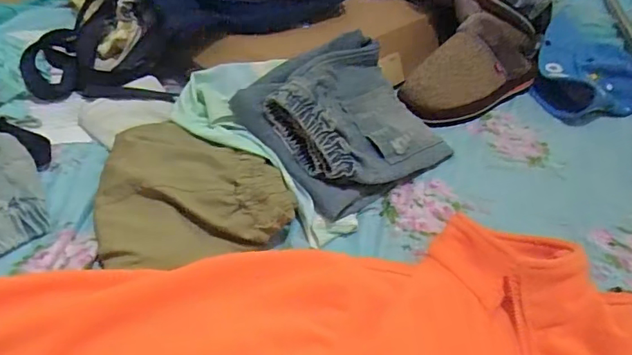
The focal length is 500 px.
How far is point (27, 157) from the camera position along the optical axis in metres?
0.552

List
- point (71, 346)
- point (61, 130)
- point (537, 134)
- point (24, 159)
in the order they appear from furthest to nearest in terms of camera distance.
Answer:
point (537, 134)
point (61, 130)
point (24, 159)
point (71, 346)

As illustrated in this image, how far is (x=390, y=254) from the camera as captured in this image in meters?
0.548

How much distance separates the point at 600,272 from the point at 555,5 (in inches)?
22.82

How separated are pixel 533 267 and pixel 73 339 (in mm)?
415

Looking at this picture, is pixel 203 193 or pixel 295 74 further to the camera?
pixel 295 74

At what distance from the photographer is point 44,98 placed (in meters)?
0.657

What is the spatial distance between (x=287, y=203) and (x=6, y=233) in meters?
0.269

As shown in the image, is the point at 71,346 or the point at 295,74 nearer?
the point at 71,346

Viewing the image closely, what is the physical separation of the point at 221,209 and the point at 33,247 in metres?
0.181

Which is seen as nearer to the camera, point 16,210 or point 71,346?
point 71,346

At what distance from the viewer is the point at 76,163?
0.581 meters

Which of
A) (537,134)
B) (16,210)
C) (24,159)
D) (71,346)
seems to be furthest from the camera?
(537,134)

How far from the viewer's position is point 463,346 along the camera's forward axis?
0.446 m

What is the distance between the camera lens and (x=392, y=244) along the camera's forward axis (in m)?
0.553

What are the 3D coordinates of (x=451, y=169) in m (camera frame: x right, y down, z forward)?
(0.184, -0.011, 0.677)

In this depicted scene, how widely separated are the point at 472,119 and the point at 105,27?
558mm

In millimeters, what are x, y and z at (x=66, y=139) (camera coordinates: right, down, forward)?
(-311, -48, 622)

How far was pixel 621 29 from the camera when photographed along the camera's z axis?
894 millimetres

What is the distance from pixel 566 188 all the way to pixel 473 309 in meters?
0.283

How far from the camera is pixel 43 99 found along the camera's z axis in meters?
0.656

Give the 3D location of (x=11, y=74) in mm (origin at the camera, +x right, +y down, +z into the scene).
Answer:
(-400, -135, 656)

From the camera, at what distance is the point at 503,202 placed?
633 millimetres
